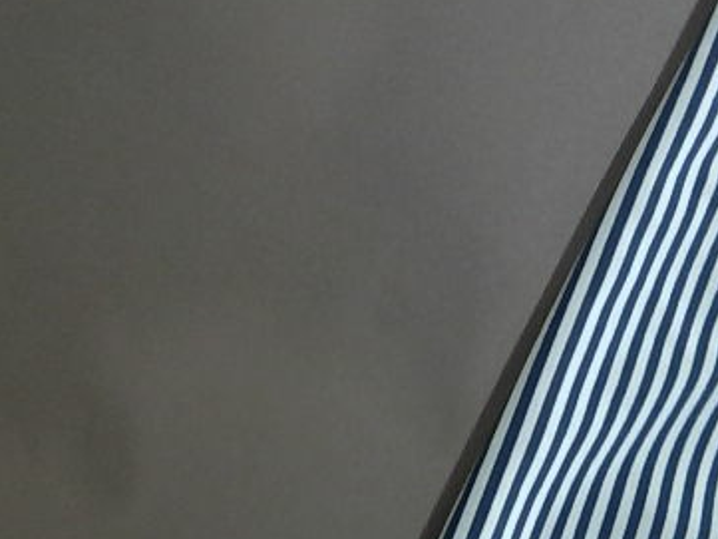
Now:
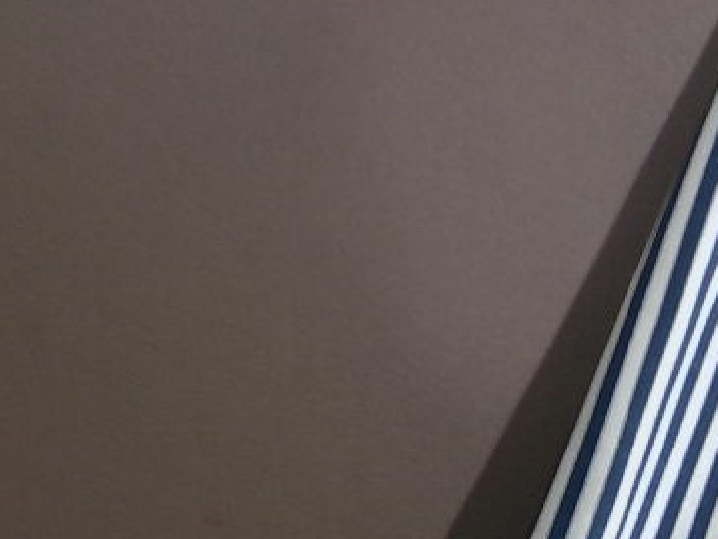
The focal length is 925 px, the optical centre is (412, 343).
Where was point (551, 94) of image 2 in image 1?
[440, 274]
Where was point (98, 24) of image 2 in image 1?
[88, 210]
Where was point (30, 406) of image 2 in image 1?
[30, 512]
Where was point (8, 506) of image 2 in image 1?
out of view
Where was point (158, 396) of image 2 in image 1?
[131, 504]
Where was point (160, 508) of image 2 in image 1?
out of view
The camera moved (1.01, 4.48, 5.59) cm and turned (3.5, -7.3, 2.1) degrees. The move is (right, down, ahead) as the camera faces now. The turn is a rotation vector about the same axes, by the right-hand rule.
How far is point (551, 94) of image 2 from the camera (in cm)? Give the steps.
Match in image 1: (440, 274)
Lens distortion: small
With the camera's turn undone = (440, 274) rotated by (-3.5, 7.3, -2.1) degrees = (557, 327)
Parallax in y = 327 − 94 = 233 px
Pixels from centre = 327 − 343 = -16 px
Depth = (focal length × move down − pixels from centre × move ahead) ÷ parallax = (925 × 4.48 − (-16) × 5.59) ÷ 233 = (4144 − (-89.44)) ÷ 233 = 4233.44 ÷ 233 = 18.2 cm
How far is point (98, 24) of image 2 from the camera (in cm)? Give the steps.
Match in image 1: (88, 210)
Lens distortion: small
With the camera's turn undone = (88, 210) rotated by (-3.5, 7.3, -2.1) degrees = (214, 280)
Parallax in y = 280 − 24 = 256 px
Pixels from centre = 280 − 343 = -63 px
Depth = (focal length × move down − pixels from centre × move ahead) ÷ parallax = (925 × 4.48 − (-63) × 5.59) ÷ 256 = (4144 − (-352.17)) ÷ 256 = 4496.17 ÷ 256 = 17.6 cm
